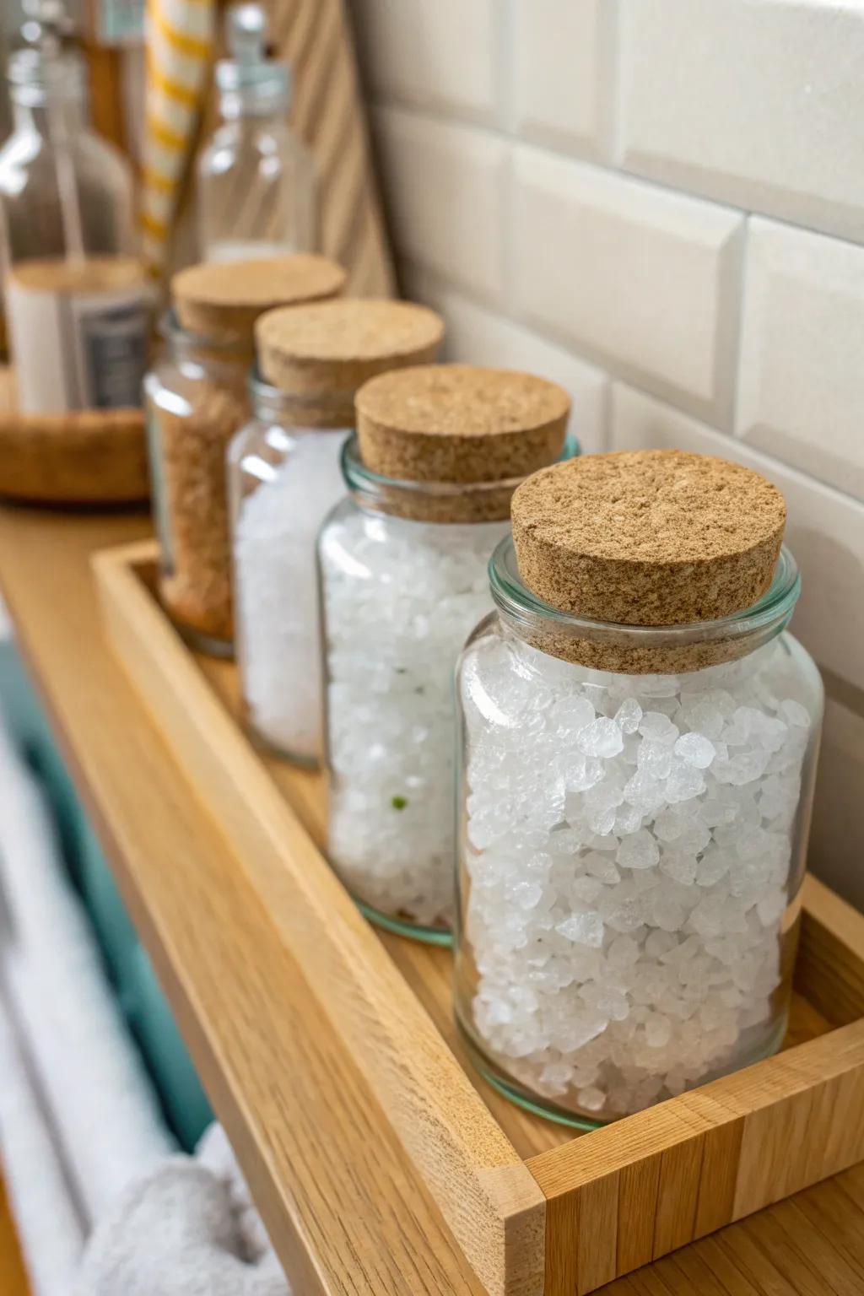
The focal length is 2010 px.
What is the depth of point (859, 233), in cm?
45.1
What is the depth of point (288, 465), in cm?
55.5
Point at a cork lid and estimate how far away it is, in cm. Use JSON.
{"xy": [649, 536], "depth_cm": 40.1}
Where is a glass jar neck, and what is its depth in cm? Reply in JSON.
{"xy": [641, 639], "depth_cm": 40.0}
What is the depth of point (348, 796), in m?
0.51
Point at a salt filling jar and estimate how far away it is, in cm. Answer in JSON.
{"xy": [632, 788], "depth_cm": 40.6}
